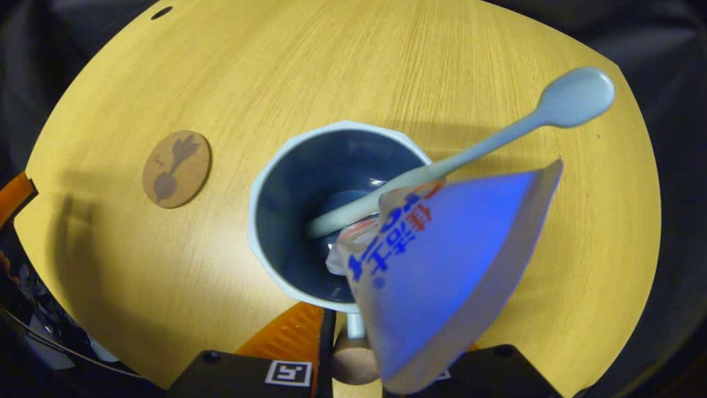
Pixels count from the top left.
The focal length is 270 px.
What's the distance from my viewpoint to the yellow wooden desktop seen at <337, 57> (cm)? Leave out the unit.
23.1
What's the distance from my viewpoint to the round brown coaster seen at <177, 169> (cm)? Leave out the unit.
19.4
What's the distance from my viewpoint to the spot at <374, 71> (cm)? Leave out the unit.
22.5
What's the distance from my viewpoint to the spot at <537, 39> (cm)? Leave out the unit.
25.4
What's the distance from my viewpoint to the spot at <201, 201> (cm)? Leave out the unit.
18.9
What's the distance from my viewpoint to the spot at <168, 260> (cm)? Leave out the unit.
17.5
